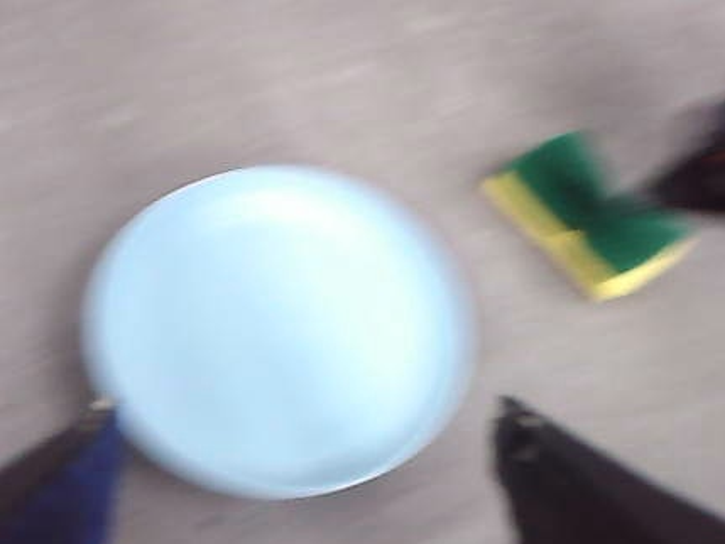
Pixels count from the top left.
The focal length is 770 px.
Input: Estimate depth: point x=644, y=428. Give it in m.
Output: 0.442 metres
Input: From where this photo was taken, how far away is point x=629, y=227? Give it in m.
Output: 0.475 metres
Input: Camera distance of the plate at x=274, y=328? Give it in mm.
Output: 433 millimetres
